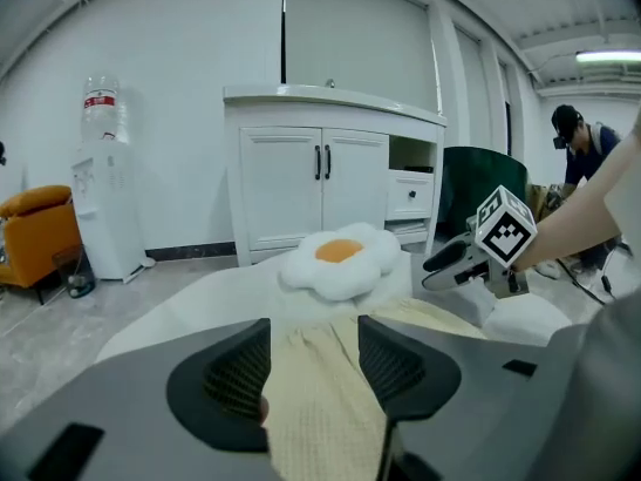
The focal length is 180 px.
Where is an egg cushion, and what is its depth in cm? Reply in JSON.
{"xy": [341, 264], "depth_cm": 40.3}
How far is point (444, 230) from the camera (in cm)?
135.5
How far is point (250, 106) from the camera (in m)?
0.502
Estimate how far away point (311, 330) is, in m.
0.300
